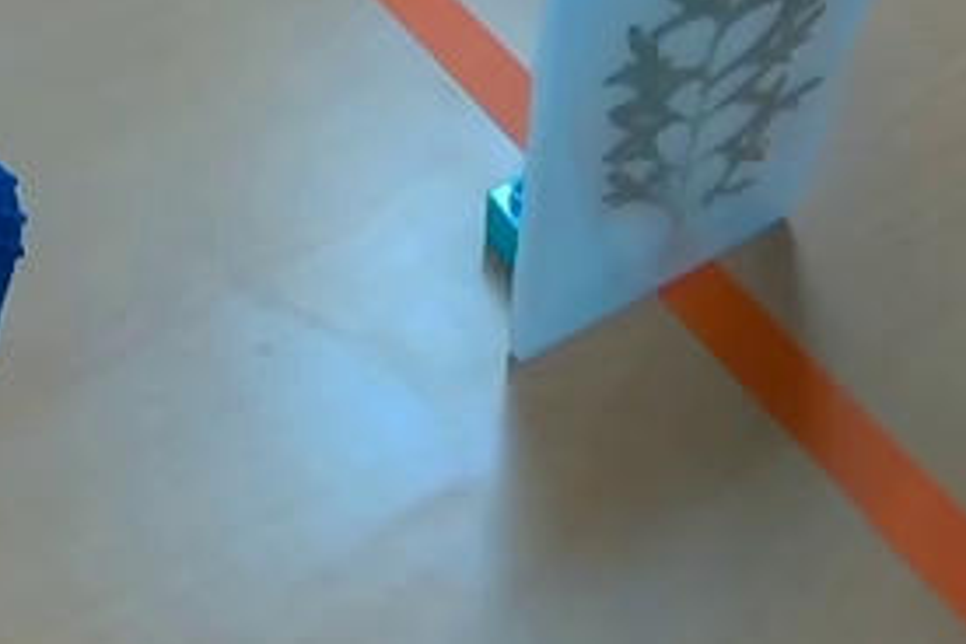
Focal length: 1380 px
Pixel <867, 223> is 0.0 in above the work surface.
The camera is 11.8 in above the work surface.
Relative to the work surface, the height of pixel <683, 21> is 4.0 in.
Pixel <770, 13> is 3.6 in above the work surface.
